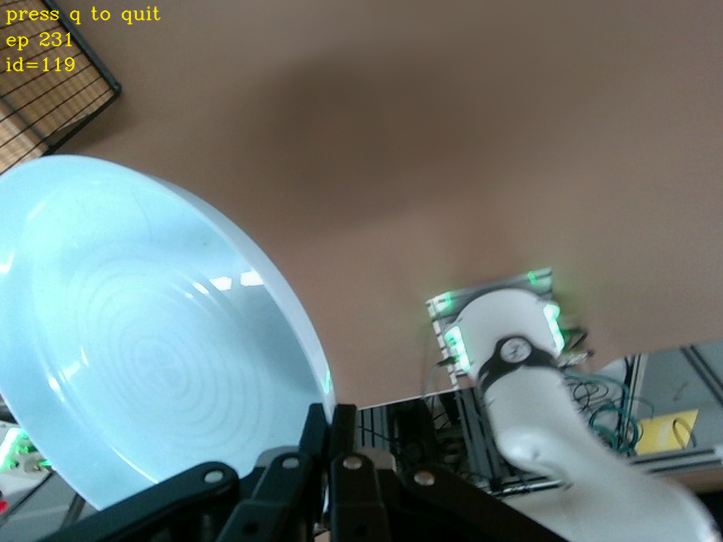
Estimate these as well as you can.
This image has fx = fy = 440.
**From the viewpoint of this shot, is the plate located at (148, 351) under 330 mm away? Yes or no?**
yes

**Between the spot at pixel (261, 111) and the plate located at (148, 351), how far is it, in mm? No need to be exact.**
roughly 386 mm

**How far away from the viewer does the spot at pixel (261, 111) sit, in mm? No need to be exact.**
roughly 494 mm

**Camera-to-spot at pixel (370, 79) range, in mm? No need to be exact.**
roughly 474 mm

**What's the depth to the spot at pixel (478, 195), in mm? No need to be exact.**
roughly 577 mm

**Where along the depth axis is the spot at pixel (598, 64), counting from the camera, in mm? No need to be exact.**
roughly 469 mm

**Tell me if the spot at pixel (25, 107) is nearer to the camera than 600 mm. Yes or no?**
yes

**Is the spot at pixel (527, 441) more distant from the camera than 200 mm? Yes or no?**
yes

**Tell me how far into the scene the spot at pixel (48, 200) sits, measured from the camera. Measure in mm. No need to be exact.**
roughly 153 mm

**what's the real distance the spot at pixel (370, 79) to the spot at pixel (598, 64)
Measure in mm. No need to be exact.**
roughly 248 mm

